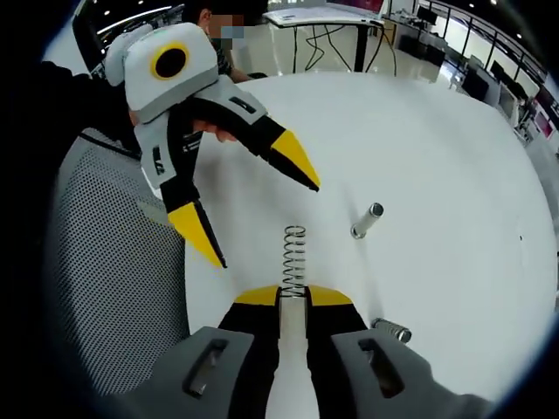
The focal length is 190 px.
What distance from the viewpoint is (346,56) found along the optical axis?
1.559 metres

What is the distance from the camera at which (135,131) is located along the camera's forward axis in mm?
103

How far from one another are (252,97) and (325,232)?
0.148 meters

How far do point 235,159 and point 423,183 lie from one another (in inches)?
10.37

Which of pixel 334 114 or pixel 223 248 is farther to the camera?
pixel 334 114

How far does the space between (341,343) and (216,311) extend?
15.4 centimetres

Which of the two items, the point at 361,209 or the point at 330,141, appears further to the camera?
the point at 330,141

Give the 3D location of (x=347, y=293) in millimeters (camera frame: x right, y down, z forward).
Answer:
(59, 85, 158)

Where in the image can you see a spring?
(294,257)

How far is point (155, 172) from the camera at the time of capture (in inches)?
4.16

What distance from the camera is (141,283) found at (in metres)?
0.141

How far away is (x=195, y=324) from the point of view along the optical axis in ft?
0.497

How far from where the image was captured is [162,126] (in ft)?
0.360

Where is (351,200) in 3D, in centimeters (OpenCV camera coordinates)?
(7.4, -0.6, 20.1)

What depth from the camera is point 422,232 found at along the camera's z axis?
174 mm

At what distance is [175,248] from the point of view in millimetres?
197

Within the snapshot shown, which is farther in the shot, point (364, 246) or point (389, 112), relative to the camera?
point (389, 112)

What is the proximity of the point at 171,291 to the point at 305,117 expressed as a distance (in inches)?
12.33
